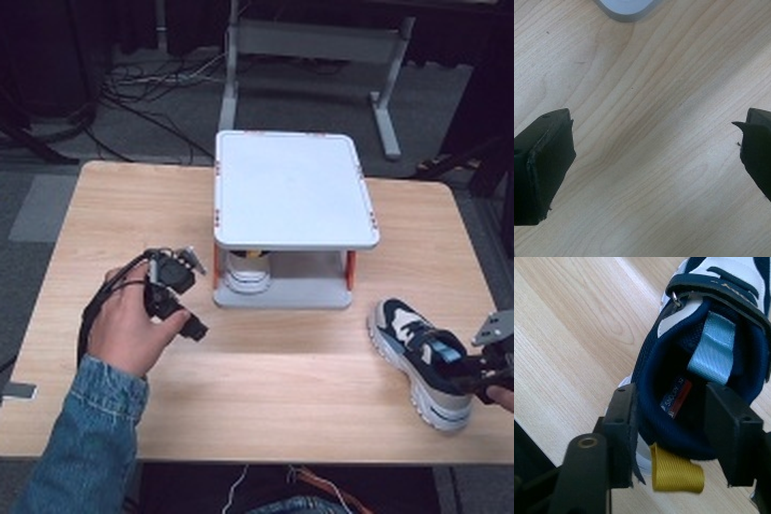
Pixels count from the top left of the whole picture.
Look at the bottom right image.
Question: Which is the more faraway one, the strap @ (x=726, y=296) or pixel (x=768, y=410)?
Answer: Pixel (x=768, y=410)

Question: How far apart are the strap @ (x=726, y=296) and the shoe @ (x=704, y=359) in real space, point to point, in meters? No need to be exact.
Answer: 0.04 m

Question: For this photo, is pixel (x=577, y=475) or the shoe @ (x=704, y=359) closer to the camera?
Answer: Pixel (x=577, y=475)

